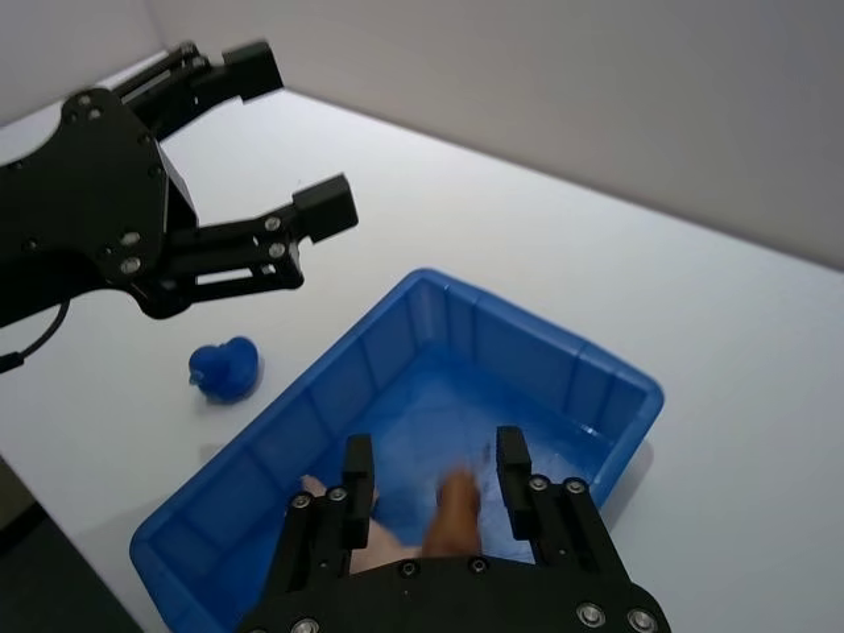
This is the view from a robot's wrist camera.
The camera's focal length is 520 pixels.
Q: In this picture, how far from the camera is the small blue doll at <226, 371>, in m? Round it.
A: 0.38 meters
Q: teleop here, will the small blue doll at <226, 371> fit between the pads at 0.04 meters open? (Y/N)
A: N
